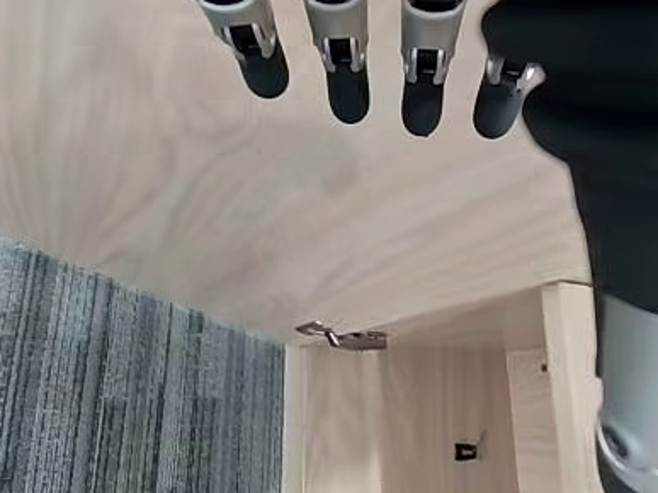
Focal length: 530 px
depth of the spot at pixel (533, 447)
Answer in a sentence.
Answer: The spot at pixel (533, 447) lies at roughly 0.698 m from the camera.
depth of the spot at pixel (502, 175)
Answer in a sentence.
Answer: The spot at pixel (502, 175) lies at roughly 0.258 m from the camera.
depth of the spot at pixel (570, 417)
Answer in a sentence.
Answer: The spot at pixel (570, 417) lies at roughly 0.318 m from the camera.
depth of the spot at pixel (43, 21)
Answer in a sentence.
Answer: The spot at pixel (43, 21) lies at roughly 0.258 m from the camera.
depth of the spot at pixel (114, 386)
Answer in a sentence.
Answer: The spot at pixel (114, 386) lies at roughly 0.608 m from the camera.
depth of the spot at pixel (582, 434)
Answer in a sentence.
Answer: The spot at pixel (582, 434) lies at roughly 0.309 m from the camera.
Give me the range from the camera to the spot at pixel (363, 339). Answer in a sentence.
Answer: In camera coordinates, the spot at pixel (363, 339) has a depth of 0.578 m.
